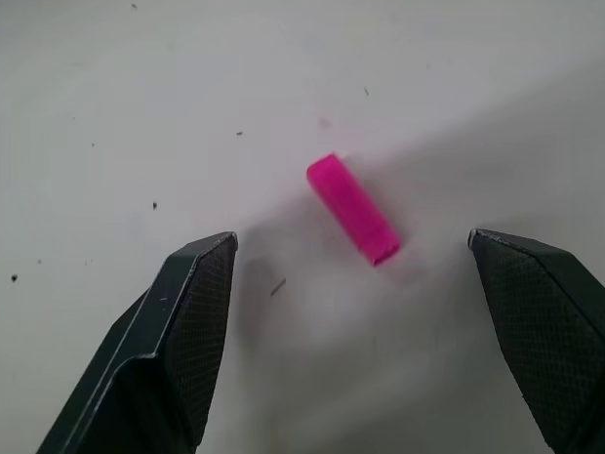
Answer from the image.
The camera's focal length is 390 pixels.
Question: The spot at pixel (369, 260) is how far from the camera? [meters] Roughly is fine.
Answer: approximately 0.10 meters

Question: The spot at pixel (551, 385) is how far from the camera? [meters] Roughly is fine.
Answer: approximately 0.07 meters

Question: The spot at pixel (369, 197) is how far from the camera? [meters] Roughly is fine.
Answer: approximately 0.11 meters

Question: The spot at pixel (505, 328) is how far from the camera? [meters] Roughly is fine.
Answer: approximately 0.08 meters

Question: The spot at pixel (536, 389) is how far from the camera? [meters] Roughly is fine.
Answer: approximately 0.07 meters

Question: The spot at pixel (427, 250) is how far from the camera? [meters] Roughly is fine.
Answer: approximately 0.11 meters

